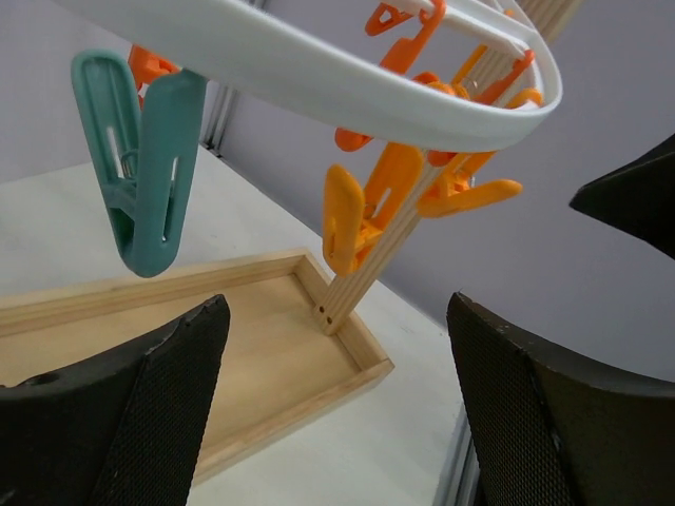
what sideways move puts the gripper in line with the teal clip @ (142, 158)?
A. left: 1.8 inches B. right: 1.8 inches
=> A.
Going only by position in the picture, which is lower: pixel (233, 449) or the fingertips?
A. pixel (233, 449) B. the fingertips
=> A.
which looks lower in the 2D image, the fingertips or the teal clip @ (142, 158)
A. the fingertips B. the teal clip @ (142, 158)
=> A.
